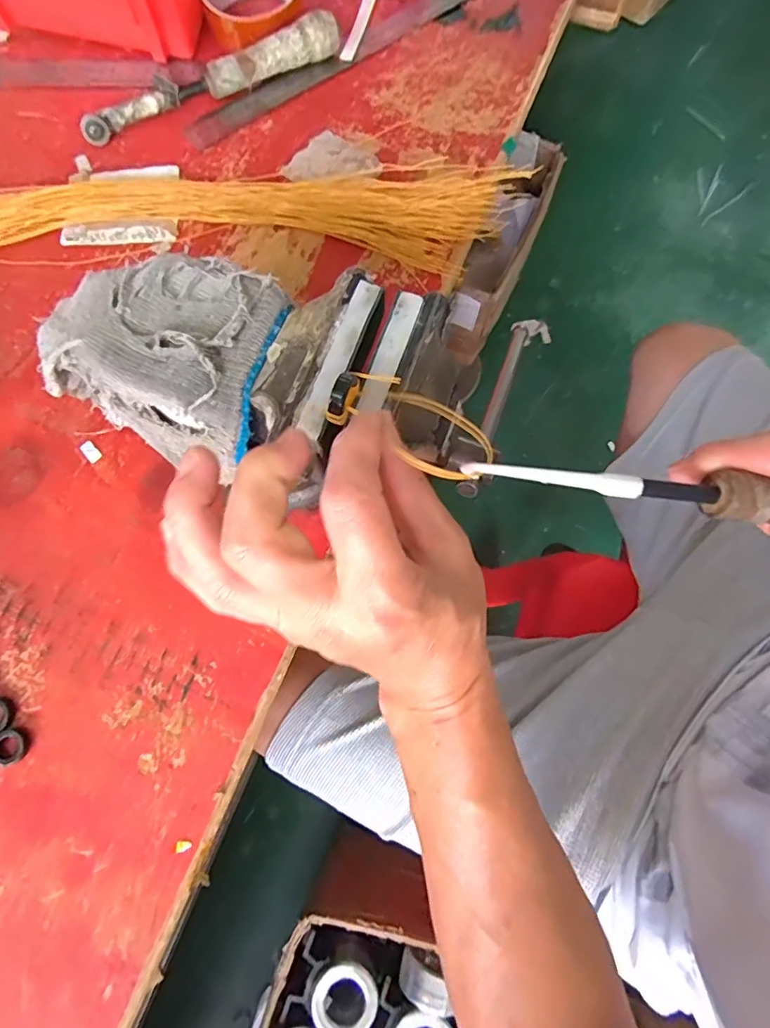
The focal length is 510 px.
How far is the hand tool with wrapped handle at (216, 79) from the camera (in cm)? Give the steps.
Endpoints: (79, 130), (338, 28)
Real size: about 22.9 cm
Apparent size = sqrt((338 - 79)^2 + (130 - 28)^2) = 278 px
Distance = focal length * real size / apparent size = 510 * 22.9 / 278 = 42.0 cm
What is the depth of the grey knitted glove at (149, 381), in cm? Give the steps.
Endpoints: (37, 333), (249, 399)
Real size: about 11.9 cm
Apparent size = sqrt((249 - 37)^2 + (399 - 333)^2) = 222 px
Distance = focal length * real size / apparent size = 510 * 11.9 / 222 = 27.3 cm
